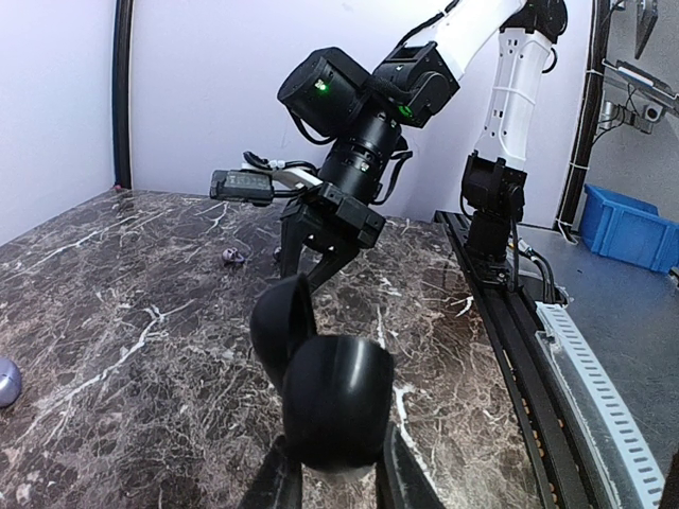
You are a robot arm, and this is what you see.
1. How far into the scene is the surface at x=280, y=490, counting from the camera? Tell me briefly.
It's about 6.8 cm away.
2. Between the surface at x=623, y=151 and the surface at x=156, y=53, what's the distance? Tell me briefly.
About 113.4 cm.
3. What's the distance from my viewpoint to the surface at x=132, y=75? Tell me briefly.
67.9 cm.
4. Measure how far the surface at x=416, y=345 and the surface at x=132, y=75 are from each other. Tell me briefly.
Approximately 81.1 cm.
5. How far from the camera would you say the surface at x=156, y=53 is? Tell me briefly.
It's 65.3 cm away.
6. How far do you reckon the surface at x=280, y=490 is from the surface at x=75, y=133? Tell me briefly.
roughly 78.7 cm
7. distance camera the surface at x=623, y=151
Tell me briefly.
The depth is 68.3 cm.
